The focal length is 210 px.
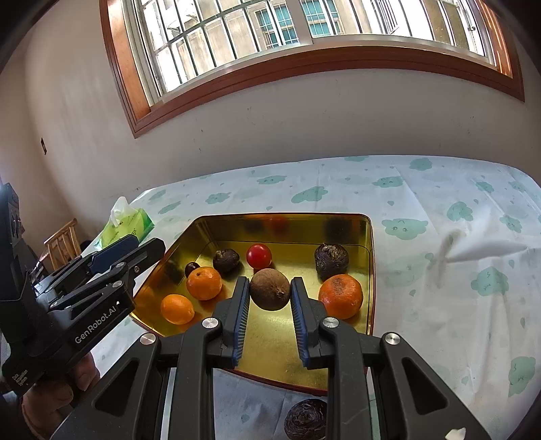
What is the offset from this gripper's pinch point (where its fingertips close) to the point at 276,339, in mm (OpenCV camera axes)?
(5, 65, 46)

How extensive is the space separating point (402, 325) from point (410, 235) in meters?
0.129

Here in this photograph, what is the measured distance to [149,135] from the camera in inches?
27.27

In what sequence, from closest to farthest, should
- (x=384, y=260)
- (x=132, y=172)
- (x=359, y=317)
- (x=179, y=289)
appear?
(x=359, y=317)
(x=384, y=260)
(x=179, y=289)
(x=132, y=172)

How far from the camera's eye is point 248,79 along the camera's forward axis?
0.476 metres

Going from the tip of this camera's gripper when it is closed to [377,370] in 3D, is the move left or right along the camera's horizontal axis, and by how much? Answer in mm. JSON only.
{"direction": "right", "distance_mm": 39}

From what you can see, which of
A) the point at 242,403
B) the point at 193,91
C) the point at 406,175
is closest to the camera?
the point at 242,403

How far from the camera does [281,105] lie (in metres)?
0.511

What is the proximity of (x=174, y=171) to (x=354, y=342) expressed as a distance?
87.4 centimetres

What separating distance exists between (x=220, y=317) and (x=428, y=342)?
0.570 ft

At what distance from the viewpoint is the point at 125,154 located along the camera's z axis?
0.798 m

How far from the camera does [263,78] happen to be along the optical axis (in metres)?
0.464

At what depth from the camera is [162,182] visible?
838 millimetres

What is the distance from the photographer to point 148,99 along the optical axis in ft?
2.230

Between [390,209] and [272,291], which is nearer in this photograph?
[272,291]

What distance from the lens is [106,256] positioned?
0.145 meters

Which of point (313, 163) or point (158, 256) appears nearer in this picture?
point (158, 256)

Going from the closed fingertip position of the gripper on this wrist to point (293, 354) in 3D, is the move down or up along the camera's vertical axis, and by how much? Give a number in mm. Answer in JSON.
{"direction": "down", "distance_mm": 73}

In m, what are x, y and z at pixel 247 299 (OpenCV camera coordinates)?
(-0.012, 0.036, 0.104)

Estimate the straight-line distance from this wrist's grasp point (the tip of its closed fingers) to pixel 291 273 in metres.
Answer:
0.108

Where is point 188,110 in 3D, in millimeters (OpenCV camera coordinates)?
(-278, -410, 589)

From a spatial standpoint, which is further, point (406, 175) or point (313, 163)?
point (313, 163)

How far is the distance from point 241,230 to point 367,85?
488 millimetres

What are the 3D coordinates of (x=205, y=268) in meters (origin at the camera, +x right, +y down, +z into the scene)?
(-0.074, 0.044, 0.229)

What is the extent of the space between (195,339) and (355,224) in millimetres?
197

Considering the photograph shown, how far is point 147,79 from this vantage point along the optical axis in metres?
0.634

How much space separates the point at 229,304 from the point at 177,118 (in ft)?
2.469
